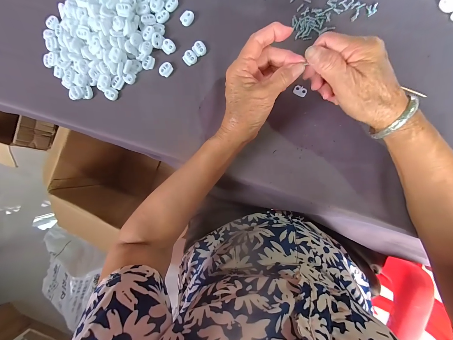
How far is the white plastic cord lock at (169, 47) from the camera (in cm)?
30.7
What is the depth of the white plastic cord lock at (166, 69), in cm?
30.9
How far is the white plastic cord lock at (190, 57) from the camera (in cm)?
30.4
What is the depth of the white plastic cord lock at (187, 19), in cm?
30.3
